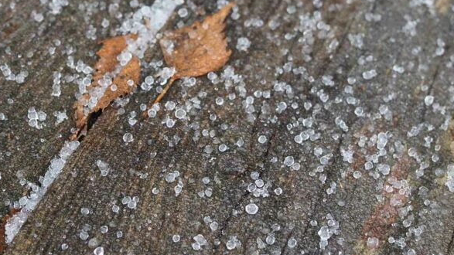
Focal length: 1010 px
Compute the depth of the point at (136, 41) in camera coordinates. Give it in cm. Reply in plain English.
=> The estimated depth of the point at (136, 41) from the camera is 31.5 cm.
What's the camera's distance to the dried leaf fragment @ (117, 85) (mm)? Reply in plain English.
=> The dried leaf fragment @ (117, 85) lies at roughly 307 mm from the camera.
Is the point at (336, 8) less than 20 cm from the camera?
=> no
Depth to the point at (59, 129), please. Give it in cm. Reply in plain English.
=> The distance between the lens and the point at (59, 129) is 29.7 cm.
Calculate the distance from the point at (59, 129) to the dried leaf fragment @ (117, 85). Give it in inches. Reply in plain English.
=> Straight-line distance, the point at (59, 129) to the dried leaf fragment @ (117, 85): 0.9 in.
